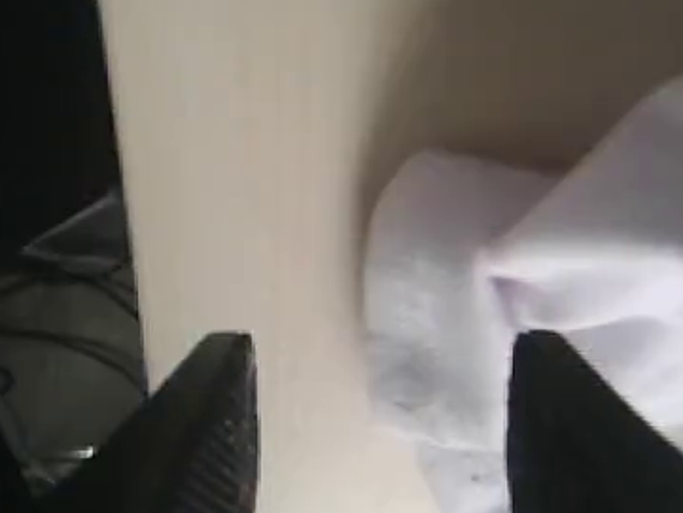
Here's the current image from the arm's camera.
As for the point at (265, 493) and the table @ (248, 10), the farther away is the point at (265, 493).
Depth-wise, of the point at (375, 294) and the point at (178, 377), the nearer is the point at (178, 377).
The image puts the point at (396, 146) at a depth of 21.1 cm.
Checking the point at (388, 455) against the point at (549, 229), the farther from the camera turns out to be the point at (388, 455).
